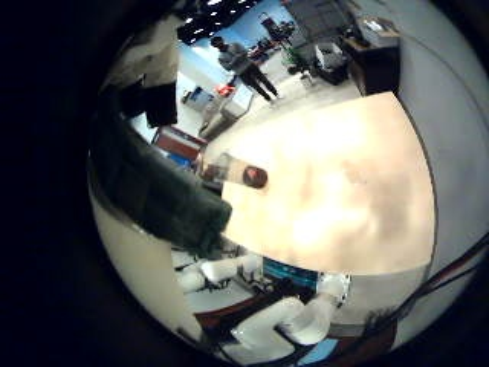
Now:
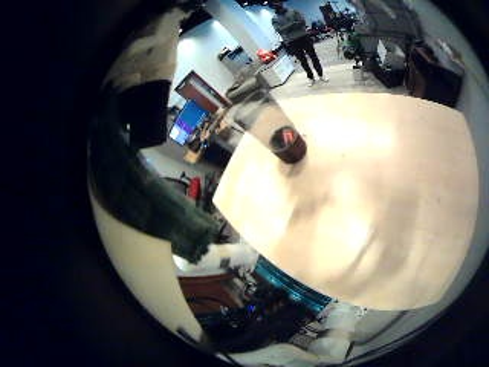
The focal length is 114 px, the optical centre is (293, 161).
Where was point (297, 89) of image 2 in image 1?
[260, 112]
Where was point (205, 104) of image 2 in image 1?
[183, 151]
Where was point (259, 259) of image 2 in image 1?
[264, 261]
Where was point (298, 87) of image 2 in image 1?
[261, 111]
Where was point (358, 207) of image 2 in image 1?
[305, 203]
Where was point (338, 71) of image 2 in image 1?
[289, 85]
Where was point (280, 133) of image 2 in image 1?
[244, 175]
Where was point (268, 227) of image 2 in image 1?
[260, 234]
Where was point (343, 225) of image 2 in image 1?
[299, 217]
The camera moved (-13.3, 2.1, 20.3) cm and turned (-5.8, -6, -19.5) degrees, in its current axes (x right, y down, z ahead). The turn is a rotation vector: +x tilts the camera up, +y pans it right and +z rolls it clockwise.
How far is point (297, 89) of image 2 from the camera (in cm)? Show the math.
Same point in image 1: (260, 112)
Lens distortion: too large to triangulate
Depth by eye: about 207.9 cm
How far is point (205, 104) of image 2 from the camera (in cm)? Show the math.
Same point in image 1: (183, 151)
Lens distortion: too large to triangulate
Depth by eye: about 298.3 cm
